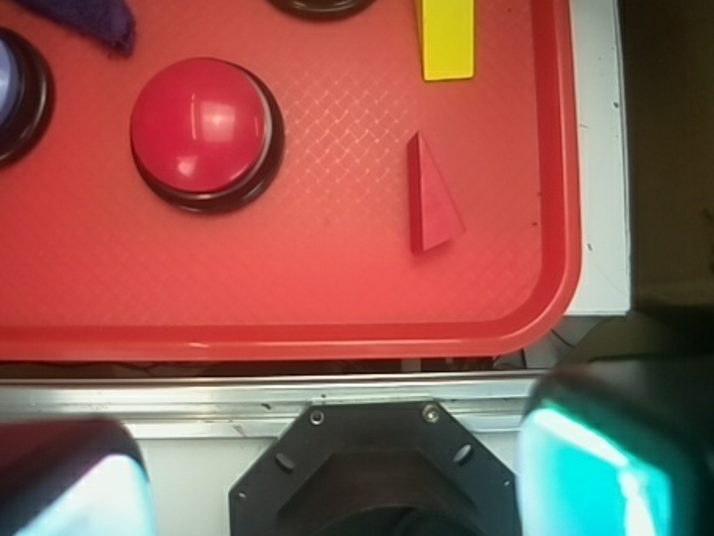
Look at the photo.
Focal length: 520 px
Question: At what distance from the camera does the red button at x=206, y=132 appear?
Answer: 27.5 cm.

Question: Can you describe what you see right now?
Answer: I see a red tray holding a red dome button with a black base, a red wedge-shaped block, part of a yellow block, a bit of dark purple fabric and parts of other round black-based objects, with my gripper at the bottom of the view.

Question: What depth would a depth sensor at the camera report for pixel x=445, y=439?
Answer: 28.2 cm.

Question: Could you estimate how far the yellow wedge at x=449, y=19 is from the camera?
Answer: 29.8 cm.

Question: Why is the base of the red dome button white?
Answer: It isn't white; it's black.

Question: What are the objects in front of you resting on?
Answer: A red plastic tray

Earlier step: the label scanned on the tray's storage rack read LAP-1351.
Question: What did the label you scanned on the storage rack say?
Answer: The storage rack label read LAP-1351.

